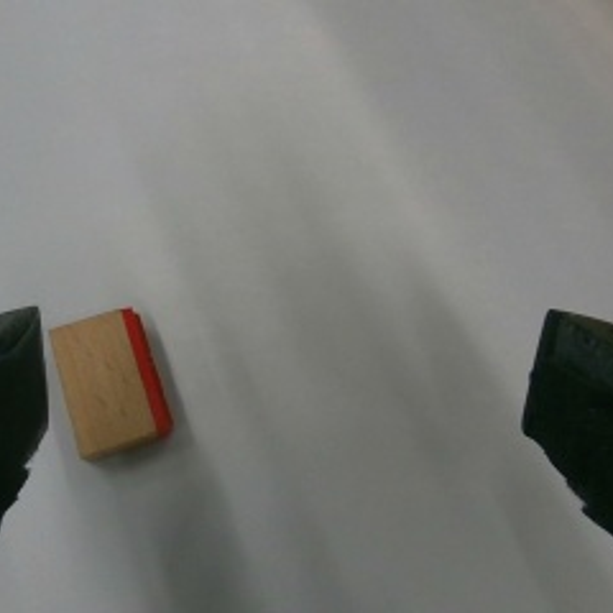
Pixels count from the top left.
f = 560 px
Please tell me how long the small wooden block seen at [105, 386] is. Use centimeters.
3.6 cm

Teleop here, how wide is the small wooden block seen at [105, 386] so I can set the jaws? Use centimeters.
2.4 cm

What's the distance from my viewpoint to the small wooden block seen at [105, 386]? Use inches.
5.6 in

